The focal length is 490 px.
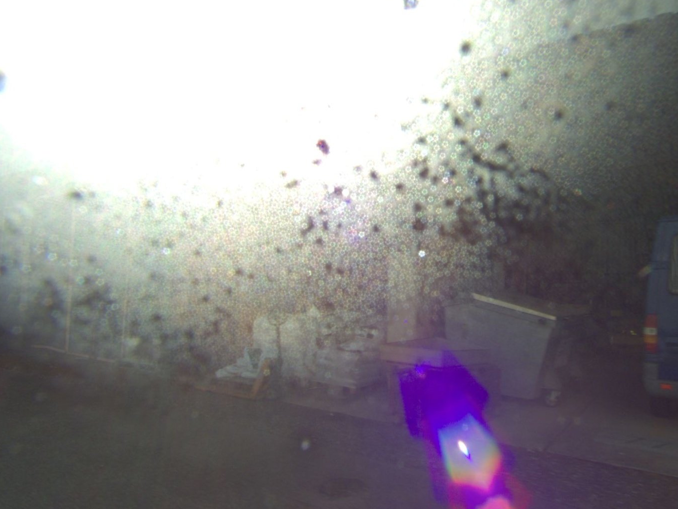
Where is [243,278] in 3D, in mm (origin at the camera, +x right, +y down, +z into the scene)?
(-1613, 391, 8544)

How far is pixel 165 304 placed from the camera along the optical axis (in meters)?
11.5

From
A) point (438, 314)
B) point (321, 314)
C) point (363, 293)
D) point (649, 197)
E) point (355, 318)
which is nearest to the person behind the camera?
point (438, 314)

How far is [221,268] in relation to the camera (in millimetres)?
8866

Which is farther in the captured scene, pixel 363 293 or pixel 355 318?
pixel 363 293

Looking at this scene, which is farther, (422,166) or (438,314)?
(422,166)

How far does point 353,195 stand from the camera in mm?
17550

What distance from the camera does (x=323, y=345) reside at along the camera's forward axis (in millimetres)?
7432

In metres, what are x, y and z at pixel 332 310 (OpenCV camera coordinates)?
(-0.12, 1.08, 9.78)

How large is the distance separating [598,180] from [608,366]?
5.77 metres

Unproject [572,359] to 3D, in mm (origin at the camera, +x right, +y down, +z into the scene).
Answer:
(3482, 1498, 7024)

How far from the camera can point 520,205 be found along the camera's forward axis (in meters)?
16.1

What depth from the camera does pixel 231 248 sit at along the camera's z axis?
8755 mm

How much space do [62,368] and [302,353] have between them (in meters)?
4.39

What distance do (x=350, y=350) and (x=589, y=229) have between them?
1384cm

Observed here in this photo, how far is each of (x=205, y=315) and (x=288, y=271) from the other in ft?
5.61

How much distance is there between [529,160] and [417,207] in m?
6.08

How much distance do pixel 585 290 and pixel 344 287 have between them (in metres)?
9.38

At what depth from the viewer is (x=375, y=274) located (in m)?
11.1

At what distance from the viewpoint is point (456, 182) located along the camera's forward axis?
1463 cm

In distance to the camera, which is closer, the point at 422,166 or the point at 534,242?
the point at 422,166

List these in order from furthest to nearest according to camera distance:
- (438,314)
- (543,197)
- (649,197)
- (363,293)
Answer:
(543,197)
(649,197)
(363,293)
(438,314)

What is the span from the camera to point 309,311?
8.07 m
